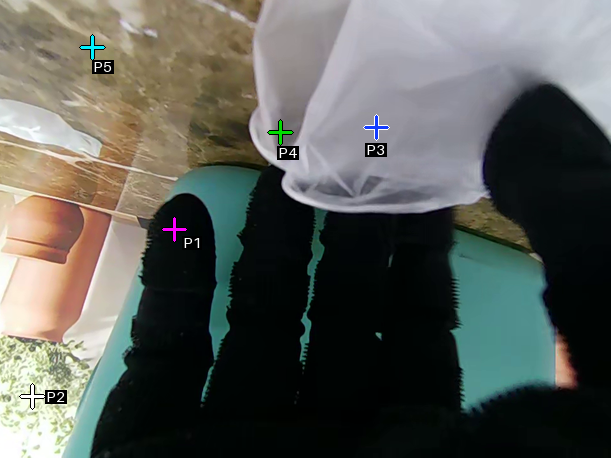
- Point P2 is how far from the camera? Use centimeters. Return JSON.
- {"answer_cm": 41.2}
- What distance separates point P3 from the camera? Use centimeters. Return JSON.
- {"answer_cm": 8.5}
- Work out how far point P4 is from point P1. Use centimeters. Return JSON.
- {"answer_cm": 4.5}
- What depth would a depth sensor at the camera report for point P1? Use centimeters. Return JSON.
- {"answer_cm": 10.8}
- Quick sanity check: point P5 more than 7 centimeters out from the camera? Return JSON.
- {"answer": true}
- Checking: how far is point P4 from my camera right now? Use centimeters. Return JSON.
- {"answer_cm": 9.2}
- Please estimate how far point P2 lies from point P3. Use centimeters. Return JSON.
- {"answer_cm": 51.2}
